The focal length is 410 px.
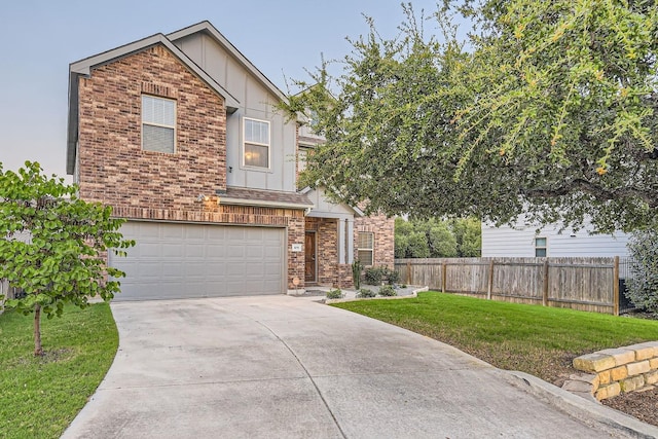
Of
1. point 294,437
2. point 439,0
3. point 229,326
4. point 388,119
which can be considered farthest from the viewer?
point 229,326

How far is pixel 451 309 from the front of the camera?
9.95m

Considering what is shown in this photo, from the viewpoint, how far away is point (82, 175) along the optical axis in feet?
32.6

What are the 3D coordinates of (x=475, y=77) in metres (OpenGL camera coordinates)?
(1.37, 1.33, -3.86)

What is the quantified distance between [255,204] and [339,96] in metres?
6.57

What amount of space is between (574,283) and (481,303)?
3.77 metres

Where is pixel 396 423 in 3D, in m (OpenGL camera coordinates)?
(0.59, -1.77, -3.60)

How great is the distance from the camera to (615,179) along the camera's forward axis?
487cm

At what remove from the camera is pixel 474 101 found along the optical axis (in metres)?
3.99

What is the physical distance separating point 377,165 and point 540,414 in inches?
123

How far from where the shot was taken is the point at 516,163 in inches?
198

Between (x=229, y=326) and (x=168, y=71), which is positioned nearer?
(x=229, y=326)

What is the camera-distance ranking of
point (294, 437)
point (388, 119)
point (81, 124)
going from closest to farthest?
point (294, 437) → point (388, 119) → point (81, 124)

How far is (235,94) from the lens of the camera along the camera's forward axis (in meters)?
12.6

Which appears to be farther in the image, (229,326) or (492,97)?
(229,326)

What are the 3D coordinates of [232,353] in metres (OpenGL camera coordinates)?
(-1.32, -1.84, -5.69)

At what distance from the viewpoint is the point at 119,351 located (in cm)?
566

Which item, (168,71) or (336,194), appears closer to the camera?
(336,194)

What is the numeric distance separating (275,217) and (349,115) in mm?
6886

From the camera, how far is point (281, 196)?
1262 cm

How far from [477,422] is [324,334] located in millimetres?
3521

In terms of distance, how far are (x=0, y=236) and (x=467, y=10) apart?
6.43m

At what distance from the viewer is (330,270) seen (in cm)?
1570
